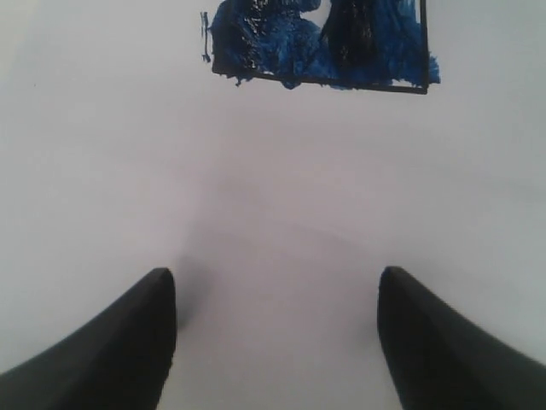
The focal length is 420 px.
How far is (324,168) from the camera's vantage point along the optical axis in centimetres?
14.6

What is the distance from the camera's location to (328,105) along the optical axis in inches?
6.11

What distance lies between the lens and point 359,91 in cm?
15.6

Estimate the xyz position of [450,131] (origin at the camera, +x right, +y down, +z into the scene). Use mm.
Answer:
(63, -19, 149)

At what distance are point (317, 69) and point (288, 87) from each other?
0.49 inches

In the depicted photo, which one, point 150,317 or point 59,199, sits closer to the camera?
point 150,317

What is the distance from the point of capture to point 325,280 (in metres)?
0.132

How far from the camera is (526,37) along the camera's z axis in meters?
0.161

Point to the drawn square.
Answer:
[320,38]

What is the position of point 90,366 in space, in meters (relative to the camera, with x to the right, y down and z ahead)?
(-0.031, 0.030, 0.072)

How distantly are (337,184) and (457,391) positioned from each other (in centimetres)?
8.0

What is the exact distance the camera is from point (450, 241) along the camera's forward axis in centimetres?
13.3

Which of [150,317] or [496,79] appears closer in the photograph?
[150,317]

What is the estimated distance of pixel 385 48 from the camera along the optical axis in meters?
0.157

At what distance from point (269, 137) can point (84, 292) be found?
3.09 inches

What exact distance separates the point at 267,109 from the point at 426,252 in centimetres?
7.3

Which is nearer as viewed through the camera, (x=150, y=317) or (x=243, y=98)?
(x=150, y=317)

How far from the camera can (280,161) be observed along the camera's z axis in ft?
0.483
